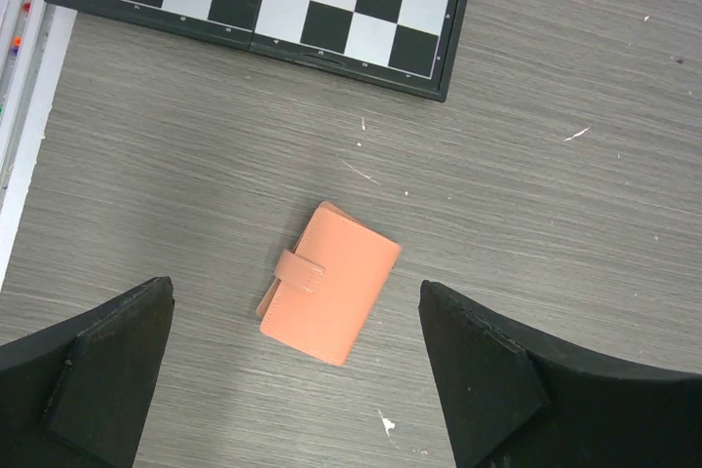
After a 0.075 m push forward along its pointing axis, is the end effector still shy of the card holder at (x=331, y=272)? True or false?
True.
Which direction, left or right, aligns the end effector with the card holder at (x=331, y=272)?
Right.
